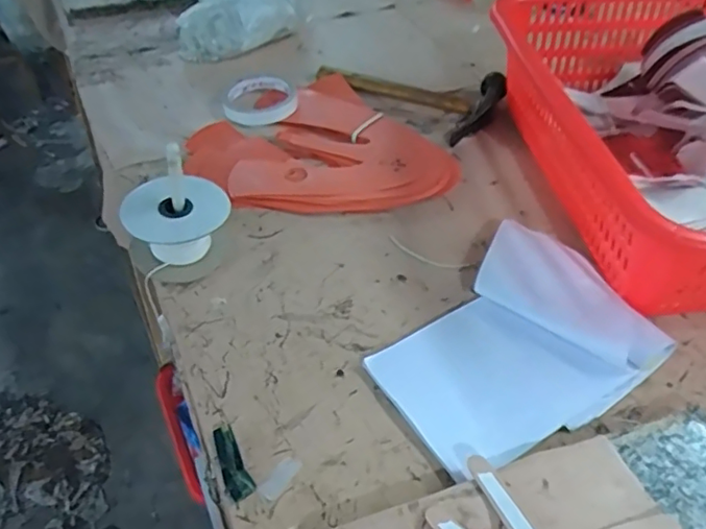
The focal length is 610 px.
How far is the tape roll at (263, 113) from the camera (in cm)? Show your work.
Edge pixels: (222, 101), (298, 101)
Actual span ≈ 9.4 cm
Span in pixels = 298 - 222 = 76 px
Distance from the camera = focal length · actual span / span in pixels = 610 · 9.4 / 76 = 75.4 cm
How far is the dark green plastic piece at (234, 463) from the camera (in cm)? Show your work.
Edge pixels: (215, 428), (245, 498)
Actual span ≈ 5.3 cm
Span in pixels = √((245 - 215)² + (498 - 428)²) = 76 px
Distance from the camera = focal length · actual span / span in pixels = 610 · 5.3 / 76 = 42.5 cm
